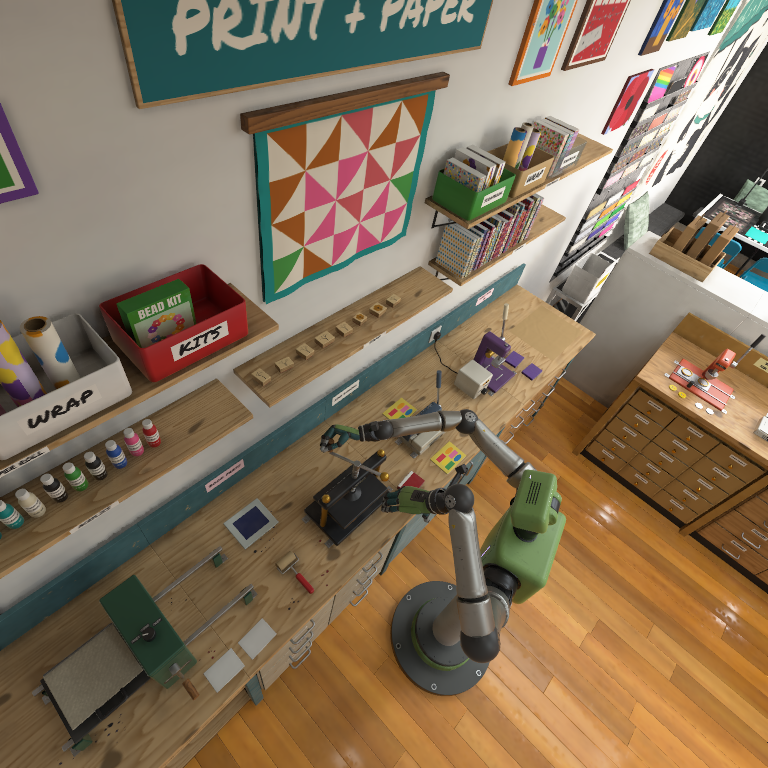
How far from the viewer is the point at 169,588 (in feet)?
5.157

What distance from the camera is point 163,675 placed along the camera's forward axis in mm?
1365

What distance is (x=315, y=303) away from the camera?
1.663 metres

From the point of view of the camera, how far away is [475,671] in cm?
238.7

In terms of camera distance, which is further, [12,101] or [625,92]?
[625,92]

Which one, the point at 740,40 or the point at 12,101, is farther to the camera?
the point at 740,40

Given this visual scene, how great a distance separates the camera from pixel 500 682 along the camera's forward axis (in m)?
2.414

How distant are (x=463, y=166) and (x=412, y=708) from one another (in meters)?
2.418

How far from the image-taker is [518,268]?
9.828ft

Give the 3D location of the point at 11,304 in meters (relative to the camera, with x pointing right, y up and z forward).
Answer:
(-0.724, 0.154, 0.917)

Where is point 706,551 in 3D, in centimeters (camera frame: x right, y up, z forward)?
(210.3, -109.2, 307.8)

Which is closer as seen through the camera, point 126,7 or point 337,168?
point 126,7

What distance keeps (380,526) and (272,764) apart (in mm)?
1201

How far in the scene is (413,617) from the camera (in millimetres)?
2507

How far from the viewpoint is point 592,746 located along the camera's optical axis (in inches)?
90.40

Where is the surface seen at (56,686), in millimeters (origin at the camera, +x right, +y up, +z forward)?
(-924, -853, 1331)

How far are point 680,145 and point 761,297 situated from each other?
2257mm

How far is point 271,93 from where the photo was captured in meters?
1.049

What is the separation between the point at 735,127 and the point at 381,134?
555.5cm

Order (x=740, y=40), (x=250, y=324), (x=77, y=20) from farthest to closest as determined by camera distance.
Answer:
(x=740, y=40) → (x=250, y=324) → (x=77, y=20)

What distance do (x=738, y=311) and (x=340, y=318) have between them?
2.505m

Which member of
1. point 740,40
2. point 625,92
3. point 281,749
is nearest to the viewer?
point 281,749

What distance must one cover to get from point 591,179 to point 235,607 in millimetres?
3196
